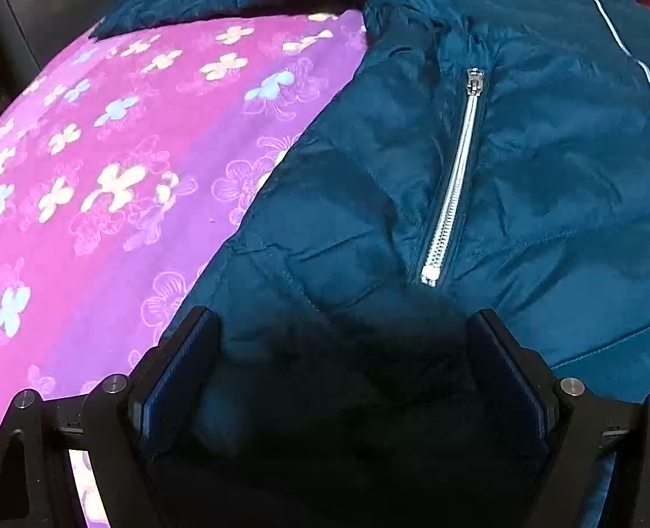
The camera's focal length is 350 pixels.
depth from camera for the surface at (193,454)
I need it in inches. approximately 3.7in
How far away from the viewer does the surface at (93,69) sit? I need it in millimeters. approximately 302mm
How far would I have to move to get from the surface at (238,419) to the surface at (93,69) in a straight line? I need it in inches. approximately 16.3in
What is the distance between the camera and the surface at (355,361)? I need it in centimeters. approximately 10.2cm
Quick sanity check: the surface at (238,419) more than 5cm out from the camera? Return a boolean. true
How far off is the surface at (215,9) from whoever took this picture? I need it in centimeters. approximately 29.8cm
